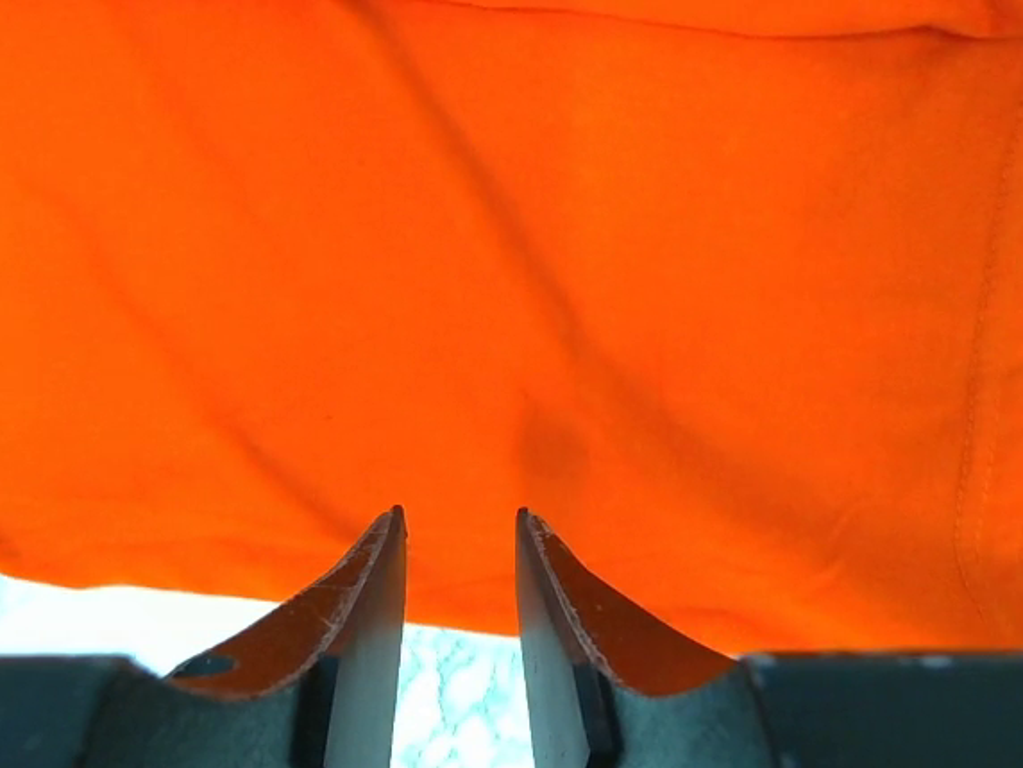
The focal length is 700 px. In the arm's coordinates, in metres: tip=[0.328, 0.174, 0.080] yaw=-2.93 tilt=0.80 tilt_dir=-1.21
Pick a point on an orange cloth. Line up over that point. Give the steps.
Orange cloth: at (676, 276)
Spot straight below the gripper: (492, 482)
Offset right in the picture ≈ 0.053 m
Offset up in the picture ≈ 0.060 m
Picture right, in the arm's axes = (cos(yaw), sin(yaw)) = (cos(-2.93), sin(-2.93)) = (-0.978, -0.210)
Picture up, in the arm's axes = (-sin(yaw), cos(yaw)) = (0.210, -0.978)
Move = offset right * picture right + offset up * picture up = 0.053 * (-0.978, -0.210) + 0.060 * (0.210, -0.978) = (-0.039, -0.070) m
Target = tip + move = (0.328, 0.174) + (-0.039, -0.070) = (0.289, 0.104) m
Distance to move = sqrt((-0.039)^2 + (-0.070)^2) = 0.080 m
Lined up before the move (within 0.02 m)? 0.080 >= 0.02, so no
